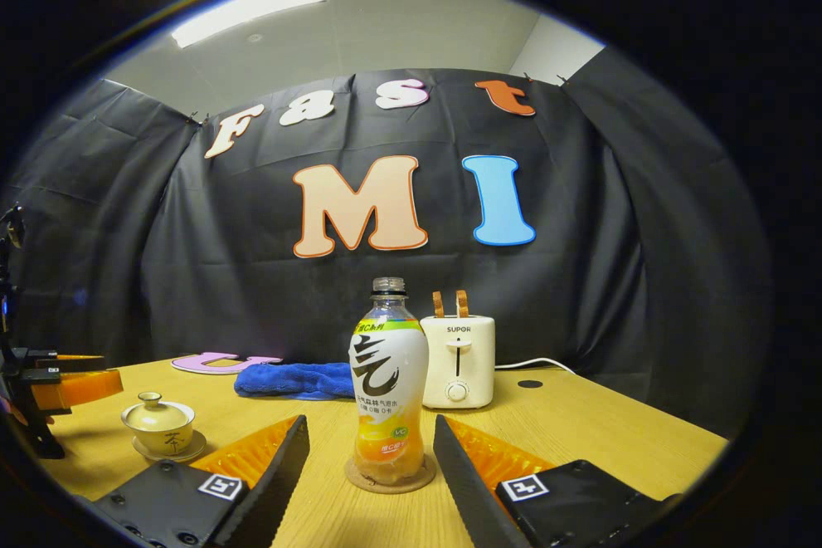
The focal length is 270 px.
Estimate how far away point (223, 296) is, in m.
0.795
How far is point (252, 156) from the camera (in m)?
0.752
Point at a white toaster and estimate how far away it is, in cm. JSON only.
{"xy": [459, 361], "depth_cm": 41.4}
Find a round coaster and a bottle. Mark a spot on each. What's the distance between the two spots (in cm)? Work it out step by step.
Round coaster: pixel (390, 483), depth ≈ 19.9 cm
Bottle: pixel (387, 390), depth ≈ 19.5 cm
Difference across the image ≈ 11.7 cm
Depth difference = 19.9 - 19.5 = 0.4 cm
Distance = √(difference across the image² + depth difference²) = √(11.7² + 0.4²) = 11.7 cm
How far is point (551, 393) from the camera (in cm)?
42.8
